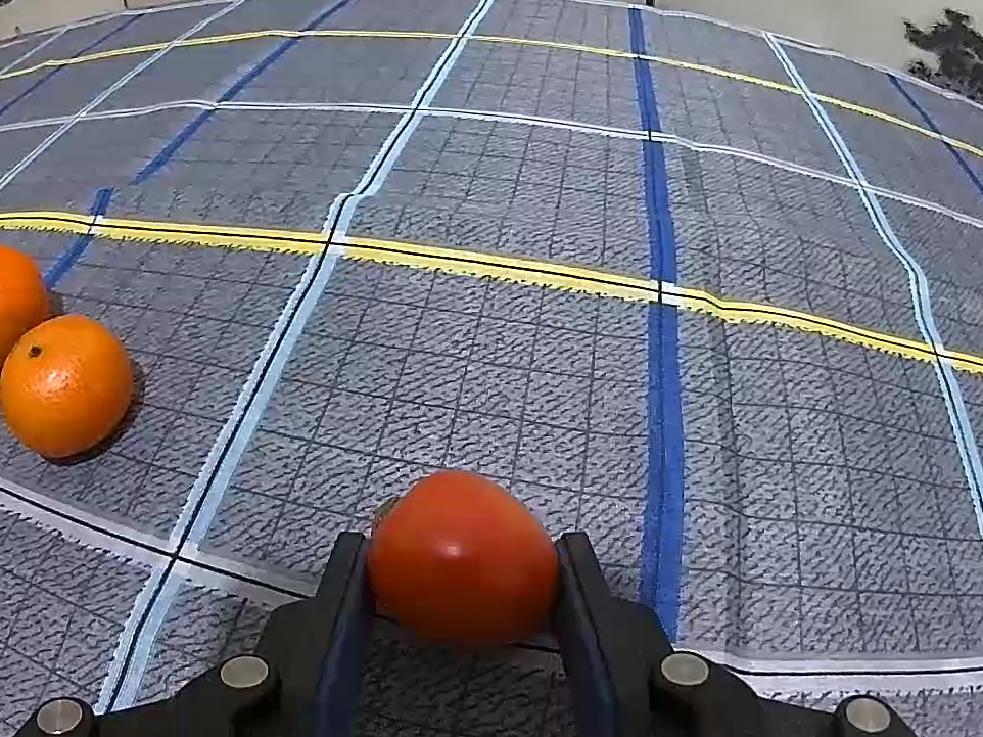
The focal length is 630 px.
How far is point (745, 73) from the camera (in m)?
0.311
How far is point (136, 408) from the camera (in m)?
0.155
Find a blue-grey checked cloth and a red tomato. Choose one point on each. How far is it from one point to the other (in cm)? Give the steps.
Blue-grey checked cloth: pixel (669, 210), depth ≈ 21.0 cm
Red tomato: pixel (462, 569), depth ≈ 9.9 cm
Gap in the image plane ≈ 12.0 cm
Depth gap = 21.0 - 9.9 = 11.1 cm
Distance = sqrt(gap in the image plane^2 + depth gap^2) = sqrt(12.0^2 + 11.1^2) = 16.3 cm
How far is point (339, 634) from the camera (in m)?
0.086
